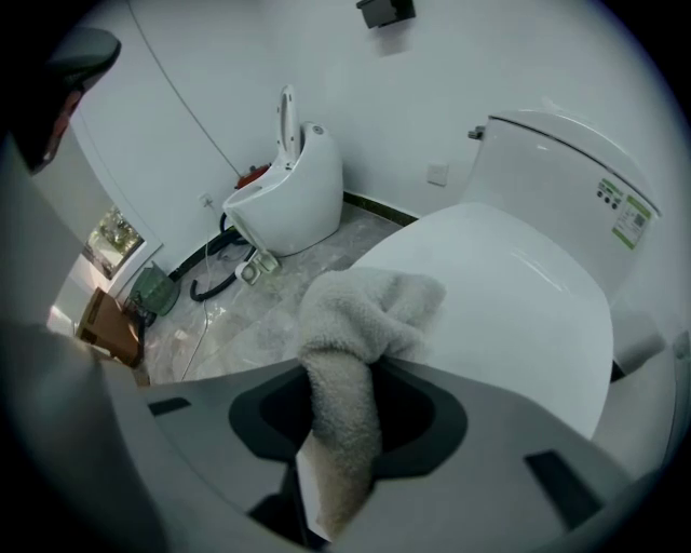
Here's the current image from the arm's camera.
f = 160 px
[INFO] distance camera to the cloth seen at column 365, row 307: 8.8 cm.
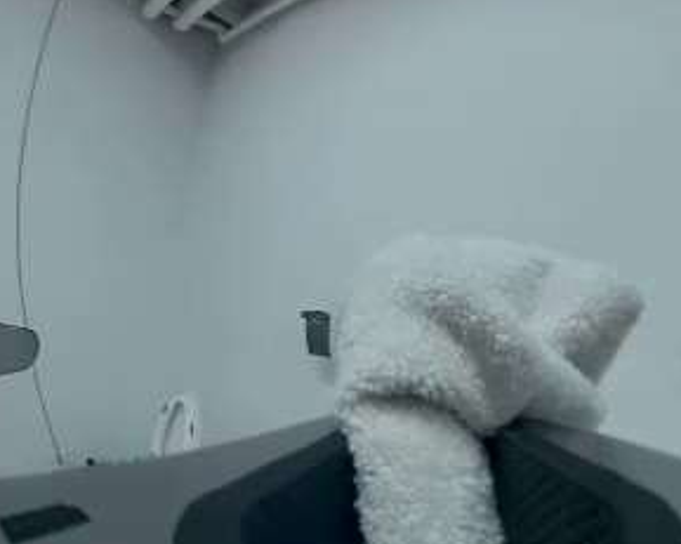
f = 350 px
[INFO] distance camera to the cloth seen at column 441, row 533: 7.7 cm.
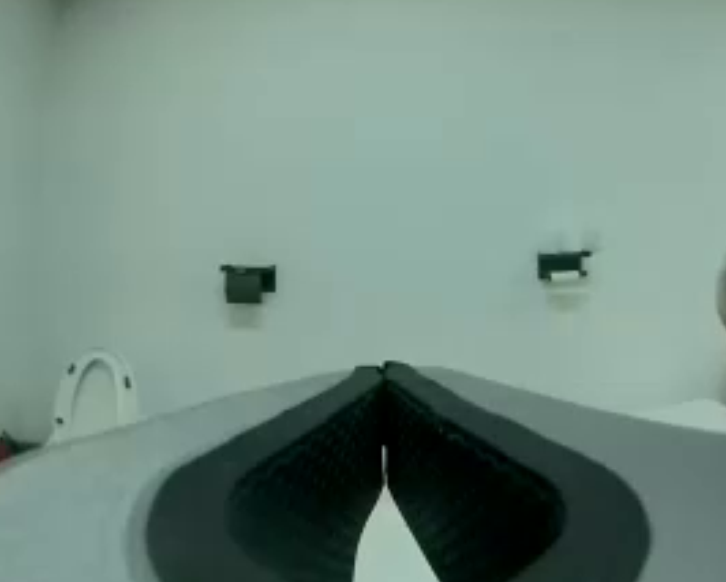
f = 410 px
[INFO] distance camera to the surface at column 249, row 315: 154.8 cm.
